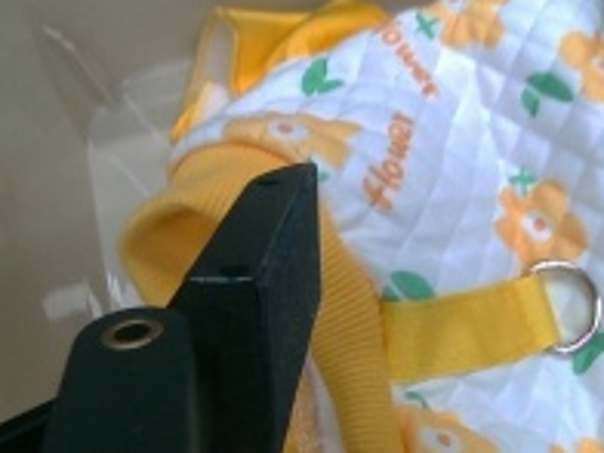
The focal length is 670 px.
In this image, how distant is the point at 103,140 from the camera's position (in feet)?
0.743

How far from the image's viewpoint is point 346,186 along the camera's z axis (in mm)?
155

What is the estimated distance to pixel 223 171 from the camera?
15.7 cm

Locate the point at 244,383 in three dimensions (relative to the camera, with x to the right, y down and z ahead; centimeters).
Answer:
(-0.6, 1.7, 7.7)

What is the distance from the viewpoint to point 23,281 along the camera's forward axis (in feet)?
0.539

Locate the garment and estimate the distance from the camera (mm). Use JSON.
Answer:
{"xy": [476, 118], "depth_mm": 185}

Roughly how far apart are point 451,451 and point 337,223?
0.181ft

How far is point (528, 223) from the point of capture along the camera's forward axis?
182mm

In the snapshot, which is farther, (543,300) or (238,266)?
(543,300)

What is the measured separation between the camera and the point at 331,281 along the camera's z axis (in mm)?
133

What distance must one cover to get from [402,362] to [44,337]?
0.083 m

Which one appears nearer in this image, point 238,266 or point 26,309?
point 238,266

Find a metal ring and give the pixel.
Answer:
(562, 306)

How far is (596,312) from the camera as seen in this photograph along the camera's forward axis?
172 millimetres

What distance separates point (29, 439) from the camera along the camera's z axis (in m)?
0.071

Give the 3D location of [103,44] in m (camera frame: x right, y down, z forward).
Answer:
(-0.060, -0.057, 0.214)

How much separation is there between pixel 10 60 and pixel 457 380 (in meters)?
0.142

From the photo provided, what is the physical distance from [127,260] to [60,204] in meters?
0.044
